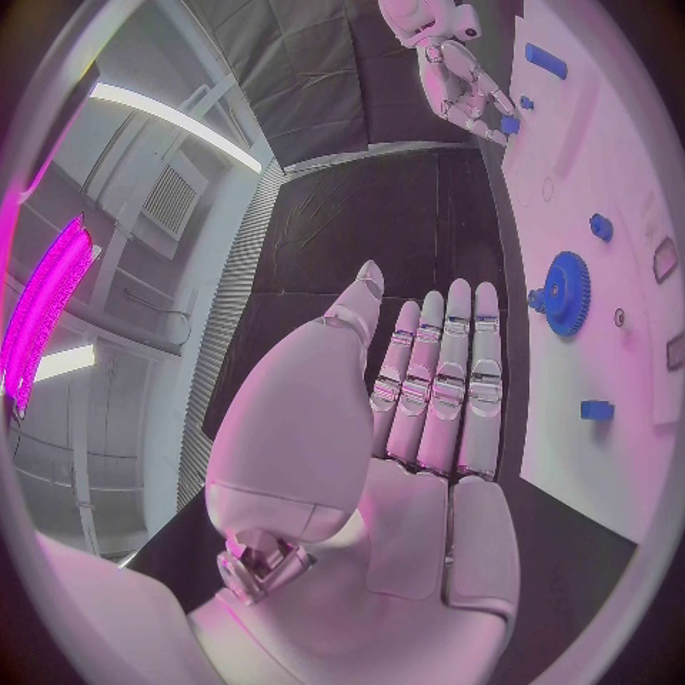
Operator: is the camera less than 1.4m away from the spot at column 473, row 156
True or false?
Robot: true
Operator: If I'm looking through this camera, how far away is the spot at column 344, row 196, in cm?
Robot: about 93.1cm
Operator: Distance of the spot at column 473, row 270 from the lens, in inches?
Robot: about 24.1in
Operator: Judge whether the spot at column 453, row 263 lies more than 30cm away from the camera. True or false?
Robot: true
